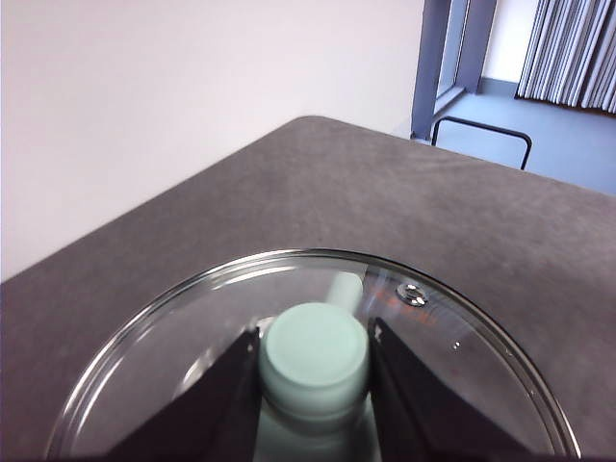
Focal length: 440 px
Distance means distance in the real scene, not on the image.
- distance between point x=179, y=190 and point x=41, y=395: 0.381 metres
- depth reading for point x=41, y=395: 0.439 metres
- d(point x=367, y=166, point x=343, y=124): 0.181 metres
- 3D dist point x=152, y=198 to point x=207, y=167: 0.122 metres
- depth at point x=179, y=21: 0.643 metres
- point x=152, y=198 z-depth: 0.719 metres
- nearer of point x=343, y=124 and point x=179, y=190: point x=179, y=190
